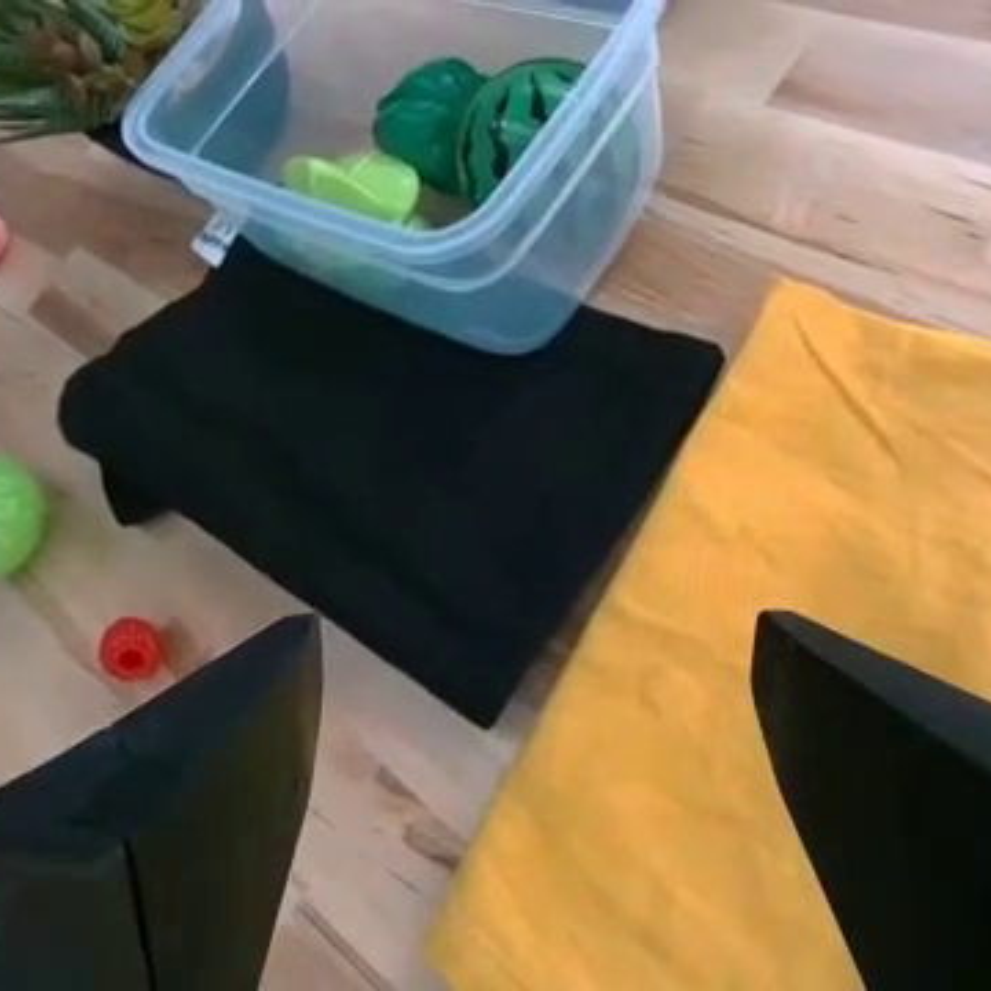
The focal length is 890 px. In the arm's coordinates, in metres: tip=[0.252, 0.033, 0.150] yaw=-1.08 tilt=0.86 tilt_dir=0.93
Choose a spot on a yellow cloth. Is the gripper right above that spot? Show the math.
Yellow cloth: at (860, 606)
Going straight down, the gripper lands at: (767, 772)
Gap right in the picture ~ 0.031 m
Gap up in the picture ~ 0.043 m
Picture right, in the arm's axes = (cos(yaw), sin(yaw)) = (cos(-1.08), sin(-1.08)) = (0.471, -0.882)
Picture up, in the arm's axes = (-sin(yaw), cos(yaw)) = (0.882, 0.471)
Move = gap right * picture right + gap up * picture up = 0.031 * (0.471, -0.882) + 0.043 * (0.882, 0.471) = (0.053, -0.007) m
Target = tip + move = (0.252, 0.033) + (0.053, -0.007) = (0.305, 0.026) m
Length of the move = sqrt(0.053**2 + (-0.007)**2) = 0.053 m
Lined up (within 0.02 m)? 0.053 >= 0.02, so no
